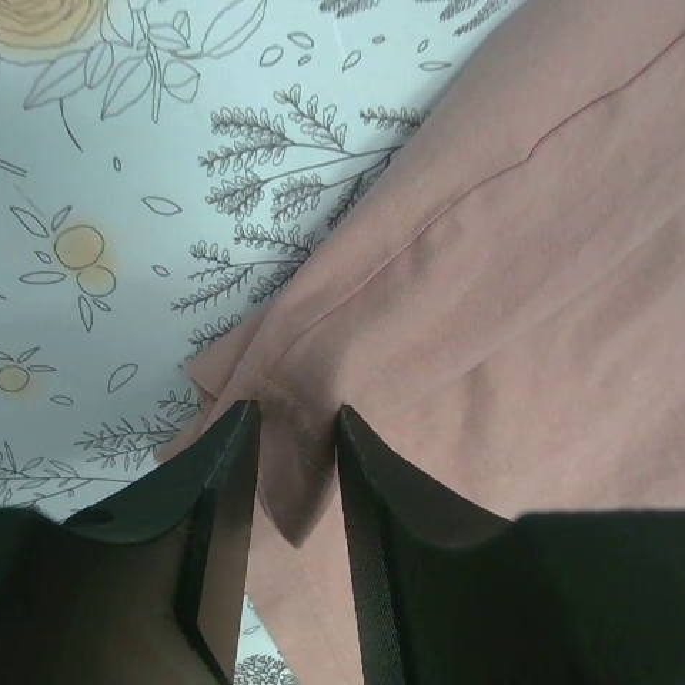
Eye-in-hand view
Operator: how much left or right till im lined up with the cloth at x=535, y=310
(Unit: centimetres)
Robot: Roughly 7.8 cm to the right.
